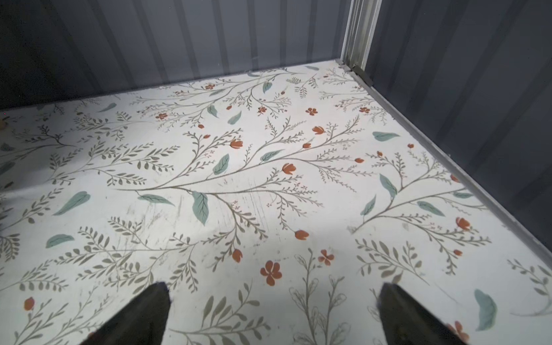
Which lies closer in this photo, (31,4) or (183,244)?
(183,244)

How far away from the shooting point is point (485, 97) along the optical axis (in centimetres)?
25.0

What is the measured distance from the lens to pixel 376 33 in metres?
0.393

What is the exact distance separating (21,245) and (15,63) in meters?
0.308

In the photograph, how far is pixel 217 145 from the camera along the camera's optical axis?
0.281 meters

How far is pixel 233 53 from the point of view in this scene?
0.395 meters

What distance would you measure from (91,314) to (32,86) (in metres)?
0.398

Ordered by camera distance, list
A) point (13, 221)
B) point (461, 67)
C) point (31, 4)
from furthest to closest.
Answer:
point (31, 4) > point (461, 67) > point (13, 221)

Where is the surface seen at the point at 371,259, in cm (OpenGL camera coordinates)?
(8.0, -6.8, -18.7)

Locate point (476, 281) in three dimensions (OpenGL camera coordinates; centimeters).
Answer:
(15.6, -7.9, -17.5)

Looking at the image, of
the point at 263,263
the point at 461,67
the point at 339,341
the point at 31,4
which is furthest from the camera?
the point at 31,4

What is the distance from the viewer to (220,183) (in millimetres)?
240

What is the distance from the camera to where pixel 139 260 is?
0.189m

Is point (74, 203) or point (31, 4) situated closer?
point (74, 203)

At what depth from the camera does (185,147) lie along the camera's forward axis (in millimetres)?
279

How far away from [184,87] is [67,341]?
333 mm

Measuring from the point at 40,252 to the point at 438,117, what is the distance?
46.4 cm

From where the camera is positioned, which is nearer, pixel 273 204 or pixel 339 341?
pixel 339 341

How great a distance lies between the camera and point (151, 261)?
187 millimetres

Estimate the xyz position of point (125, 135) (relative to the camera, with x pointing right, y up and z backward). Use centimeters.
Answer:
(-19.8, 4.6, -29.6)

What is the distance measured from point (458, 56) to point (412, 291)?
0.270m

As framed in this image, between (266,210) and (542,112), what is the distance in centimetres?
27.4

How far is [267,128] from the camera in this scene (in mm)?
303
